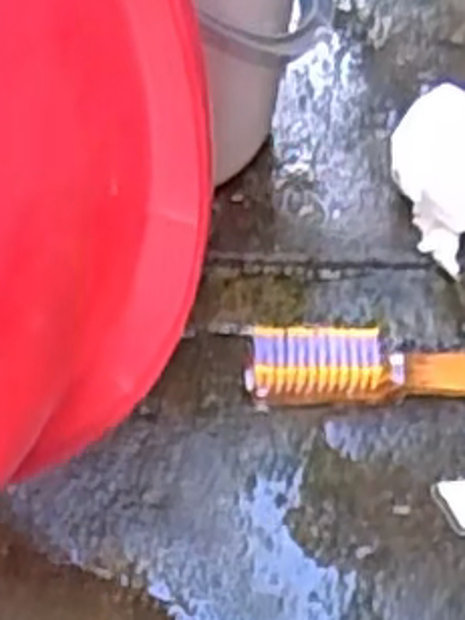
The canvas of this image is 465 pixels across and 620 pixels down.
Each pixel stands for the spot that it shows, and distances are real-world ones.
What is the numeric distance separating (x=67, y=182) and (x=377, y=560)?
399 mm

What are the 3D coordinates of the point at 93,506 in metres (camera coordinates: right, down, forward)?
(-0.097, 0.136, 0.811)

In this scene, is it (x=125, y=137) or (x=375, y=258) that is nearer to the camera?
(x=125, y=137)

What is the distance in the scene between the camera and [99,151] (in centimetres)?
52.4

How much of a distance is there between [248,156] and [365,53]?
0.587ft

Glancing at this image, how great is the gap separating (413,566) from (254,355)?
191mm

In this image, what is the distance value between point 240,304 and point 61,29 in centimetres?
46.2

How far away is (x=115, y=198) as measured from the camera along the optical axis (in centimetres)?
54.9

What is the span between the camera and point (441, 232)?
927 mm

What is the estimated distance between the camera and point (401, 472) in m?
0.832

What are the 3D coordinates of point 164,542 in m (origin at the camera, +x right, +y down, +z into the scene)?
(-0.047, 0.158, 0.795)

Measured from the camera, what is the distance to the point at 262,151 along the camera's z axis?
1008 mm

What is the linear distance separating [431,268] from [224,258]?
0.525ft

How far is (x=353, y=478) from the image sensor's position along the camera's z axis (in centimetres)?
82.8

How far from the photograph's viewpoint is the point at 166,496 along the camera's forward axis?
0.818 meters

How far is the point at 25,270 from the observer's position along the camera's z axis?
0.485 m

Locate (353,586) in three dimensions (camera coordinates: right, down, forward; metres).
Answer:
(0.081, 0.184, 0.776)

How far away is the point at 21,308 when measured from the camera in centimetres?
49.2

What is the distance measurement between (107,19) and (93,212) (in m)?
0.081
